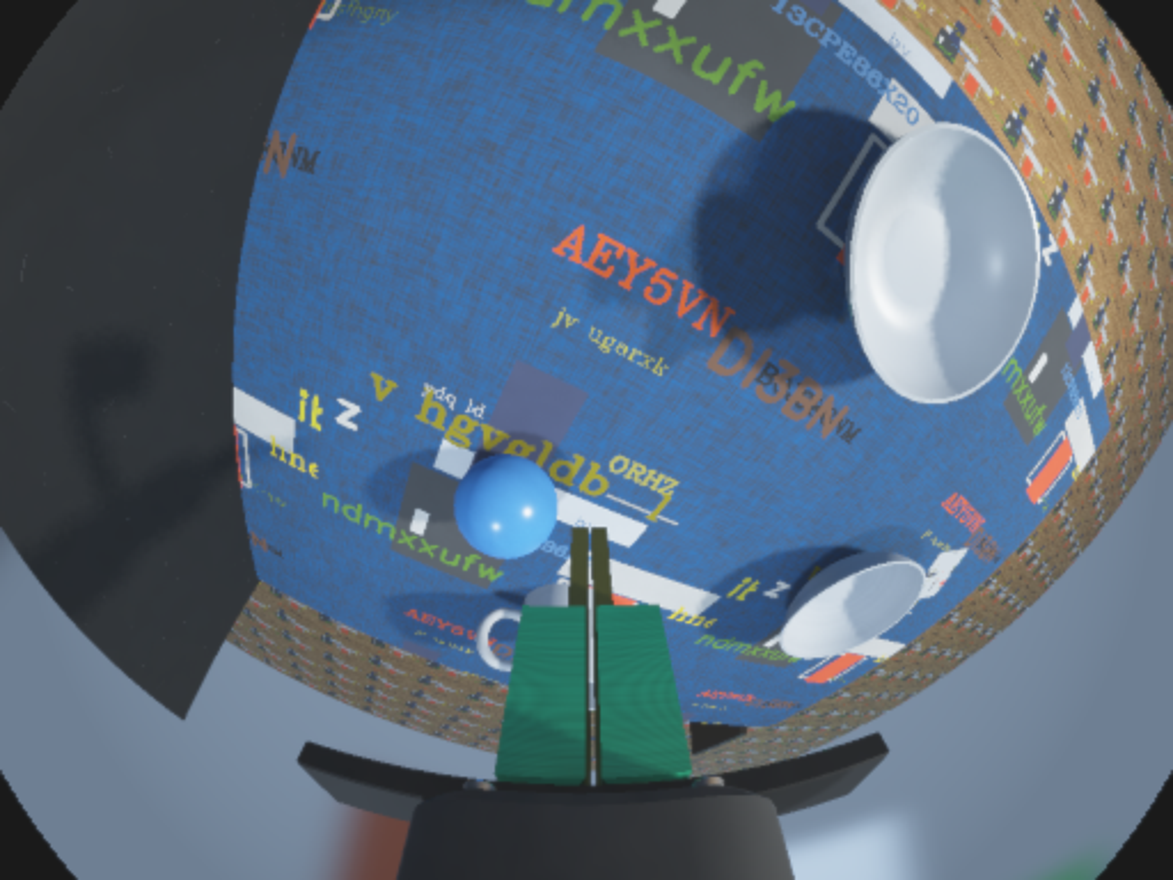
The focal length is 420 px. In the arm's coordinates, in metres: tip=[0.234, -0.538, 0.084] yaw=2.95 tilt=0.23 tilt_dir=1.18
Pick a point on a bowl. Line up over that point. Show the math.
Bowl: at (940, 262)
Going straight down, the gripper lands at: (597, 383)
Gap right in the image ≈ 0.220 m
Gap up in the image ≈ 0.100 m
Image right, in the arm's axes = (cos(yaw), sin(yaw)) = (cos(2.95), sin(2.95)) = (-0.982, 0.190)
Image up, in the arm's axes = (-sin(yaw), cos(yaw)) = (-0.190, -0.982)
Move = gap right · image right + gap up · image up = 0.220 · (-0.982, 0.190) + 0.100 · (-0.190, -0.982) = (-0.235, -0.056) m
New position = tip + move = (0.234, -0.538) + (-0.235, -0.056) = (-0.001, -0.594) m
Length of the move = √((-0.235)² + (-0.056)²) = 0.242 m
Lined up already (within 0.02 m)? 0.242 ≥ 0.02, so no
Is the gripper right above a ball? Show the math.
Ball: at (505, 505)
Going straight down, the gripper lands at: (597, 383)
Gap right in the image ≈ -0.051 m
Gap up in the image ≈ -0.048 m
Image right, in the arm's axes = (cos(yaw), sin(yaw)) = (cos(2.95), sin(2.95)) = (-0.982, 0.190)
Image up, in the arm's axes = (-sin(yaw), cos(yaw)) = (-0.190, -0.982)
Move = gap right · image right + gap up · image up = -0.051 · (-0.982, 0.190) + (-0.048) · (-0.190, -0.982) = (0.059, 0.037) m
New position = tip + move = (0.234, -0.538) + (0.059, 0.037) = (0.293, -0.501) m
Length of the move = √(0.059² + 0.037²) = 0.070 m
Lined up (within 0.02 m)? 0.070 ≥ 0.02, so no
